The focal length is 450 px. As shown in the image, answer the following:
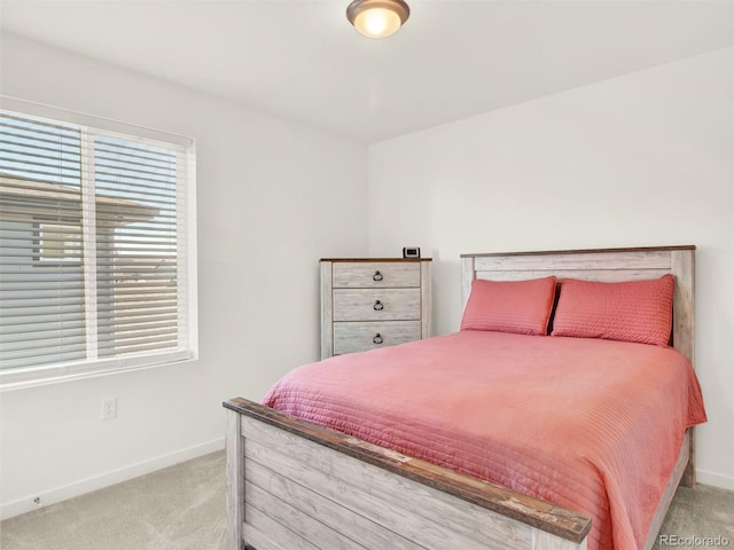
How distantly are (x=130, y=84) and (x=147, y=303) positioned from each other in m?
1.27

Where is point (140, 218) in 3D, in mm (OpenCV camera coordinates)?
(-1335, -335, 2625)

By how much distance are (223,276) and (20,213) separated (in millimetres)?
1128

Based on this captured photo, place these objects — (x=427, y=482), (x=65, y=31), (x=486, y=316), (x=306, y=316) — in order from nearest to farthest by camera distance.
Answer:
(x=427, y=482)
(x=65, y=31)
(x=486, y=316)
(x=306, y=316)

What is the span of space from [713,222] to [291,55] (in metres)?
2.43

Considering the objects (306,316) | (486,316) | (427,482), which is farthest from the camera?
(306,316)

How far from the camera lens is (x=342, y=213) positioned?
12.5ft

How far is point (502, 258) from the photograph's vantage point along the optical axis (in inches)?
123

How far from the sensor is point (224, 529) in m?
2.00

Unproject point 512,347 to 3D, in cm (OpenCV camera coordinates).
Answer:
(73, 37, 224)

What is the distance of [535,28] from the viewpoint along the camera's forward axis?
7.02 feet

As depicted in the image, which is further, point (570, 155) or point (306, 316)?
point (306, 316)

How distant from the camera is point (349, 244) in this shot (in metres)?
3.88

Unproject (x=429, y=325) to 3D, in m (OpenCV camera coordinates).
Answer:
(0.47, 0.38, 3.34)

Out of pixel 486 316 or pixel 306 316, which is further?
pixel 306 316

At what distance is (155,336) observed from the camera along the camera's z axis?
2.71m

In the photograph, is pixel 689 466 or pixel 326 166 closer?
pixel 689 466

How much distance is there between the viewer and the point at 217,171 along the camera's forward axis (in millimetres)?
2959

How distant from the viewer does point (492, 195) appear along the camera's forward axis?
10.7ft

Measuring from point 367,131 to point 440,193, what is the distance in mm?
801

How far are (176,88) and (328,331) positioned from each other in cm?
189

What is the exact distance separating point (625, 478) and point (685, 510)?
144 centimetres

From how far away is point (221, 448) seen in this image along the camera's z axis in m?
2.96
